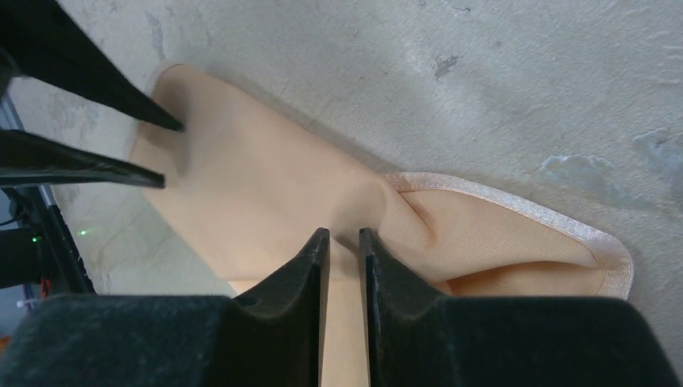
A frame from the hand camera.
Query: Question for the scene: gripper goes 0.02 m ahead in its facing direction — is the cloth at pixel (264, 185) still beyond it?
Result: yes
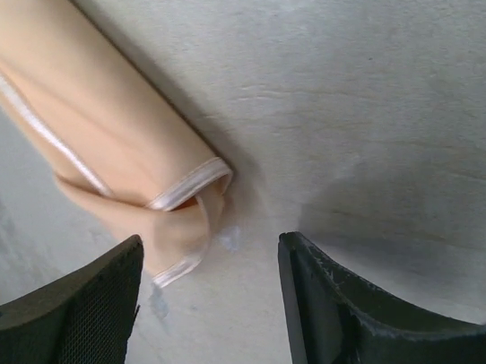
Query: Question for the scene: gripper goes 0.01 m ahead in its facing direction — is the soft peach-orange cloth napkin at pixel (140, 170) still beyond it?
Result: yes
